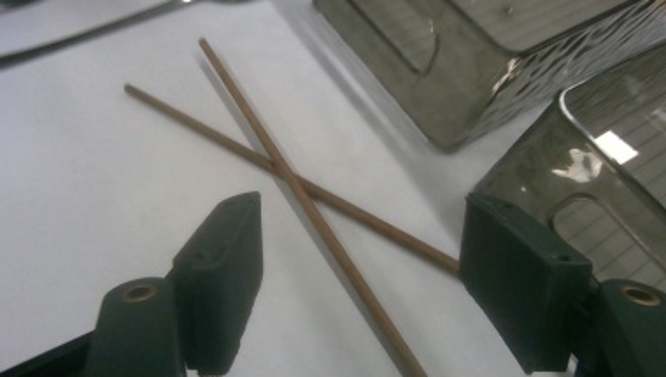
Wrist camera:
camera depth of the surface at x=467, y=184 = 215 mm
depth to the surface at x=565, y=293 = 69 mm
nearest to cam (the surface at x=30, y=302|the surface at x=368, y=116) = the surface at x=30, y=302
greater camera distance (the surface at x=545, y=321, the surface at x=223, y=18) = the surface at x=223, y=18
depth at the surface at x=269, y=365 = 161 mm
